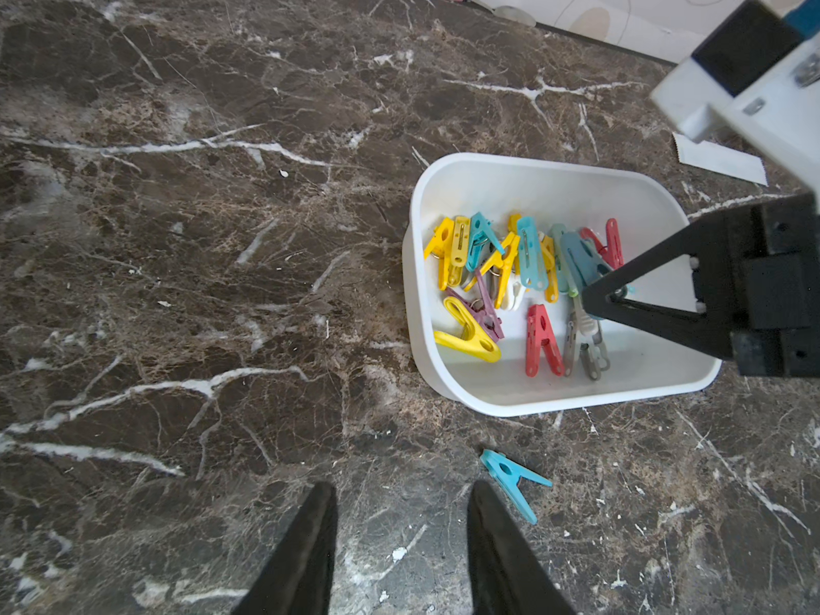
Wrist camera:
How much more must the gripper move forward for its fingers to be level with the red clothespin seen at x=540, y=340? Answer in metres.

0.172

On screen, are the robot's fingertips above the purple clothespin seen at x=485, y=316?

nope

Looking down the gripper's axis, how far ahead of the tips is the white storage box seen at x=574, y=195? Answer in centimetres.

23.6

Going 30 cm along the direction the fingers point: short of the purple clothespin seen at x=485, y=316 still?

nope

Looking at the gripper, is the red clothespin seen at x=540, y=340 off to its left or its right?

right

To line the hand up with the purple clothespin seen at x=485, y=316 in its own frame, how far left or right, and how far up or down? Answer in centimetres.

right: 6.6, then down: 3.8

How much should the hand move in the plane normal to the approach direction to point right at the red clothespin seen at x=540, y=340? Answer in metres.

right: 0.112, then down: 0.058

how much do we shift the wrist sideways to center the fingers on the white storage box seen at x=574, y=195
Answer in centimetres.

right: 14.7

